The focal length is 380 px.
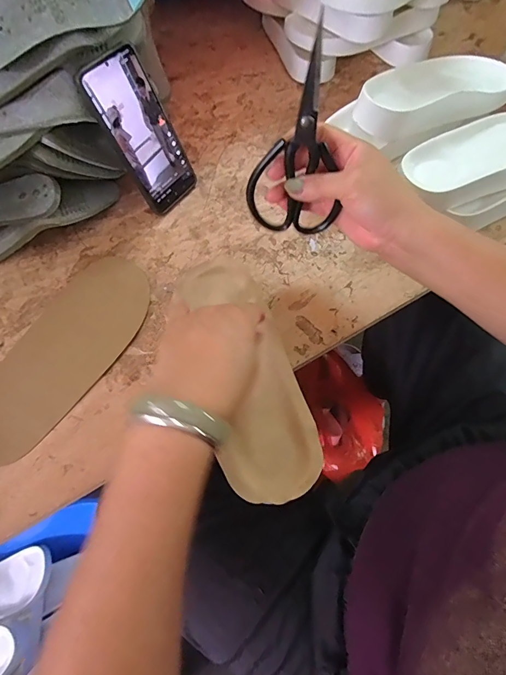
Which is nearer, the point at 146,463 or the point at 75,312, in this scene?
the point at 146,463

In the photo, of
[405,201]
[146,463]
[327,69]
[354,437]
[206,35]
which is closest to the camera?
[146,463]

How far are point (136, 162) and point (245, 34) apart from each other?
0.41m

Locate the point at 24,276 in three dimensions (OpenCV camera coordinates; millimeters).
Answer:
(-272, -72, 452)

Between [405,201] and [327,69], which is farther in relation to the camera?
[327,69]

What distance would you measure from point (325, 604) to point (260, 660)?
0.10 m

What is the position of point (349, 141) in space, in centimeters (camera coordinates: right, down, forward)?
(8.4, -17.0, 33.1)

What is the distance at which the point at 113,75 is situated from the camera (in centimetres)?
39.0

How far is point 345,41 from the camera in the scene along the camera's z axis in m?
0.55

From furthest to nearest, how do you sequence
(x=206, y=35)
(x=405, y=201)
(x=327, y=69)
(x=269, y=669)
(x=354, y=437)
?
(x=354, y=437)
(x=206, y=35)
(x=327, y=69)
(x=269, y=669)
(x=405, y=201)

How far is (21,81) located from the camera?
1.259ft

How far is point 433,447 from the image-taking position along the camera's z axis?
425 mm

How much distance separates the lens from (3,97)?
1.272 feet

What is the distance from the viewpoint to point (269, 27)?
64.8cm

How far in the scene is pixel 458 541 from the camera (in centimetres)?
25.3

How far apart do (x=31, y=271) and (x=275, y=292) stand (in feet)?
0.96

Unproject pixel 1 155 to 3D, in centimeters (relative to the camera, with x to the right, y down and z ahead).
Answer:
(-26.3, -19.0, 39.8)

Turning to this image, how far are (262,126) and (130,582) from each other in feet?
1.87

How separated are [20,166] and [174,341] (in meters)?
0.31

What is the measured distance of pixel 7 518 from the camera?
1.113 ft

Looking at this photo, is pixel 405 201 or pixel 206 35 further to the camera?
pixel 206 35

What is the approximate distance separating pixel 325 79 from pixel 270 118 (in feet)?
0.43

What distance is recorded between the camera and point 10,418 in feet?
1.24
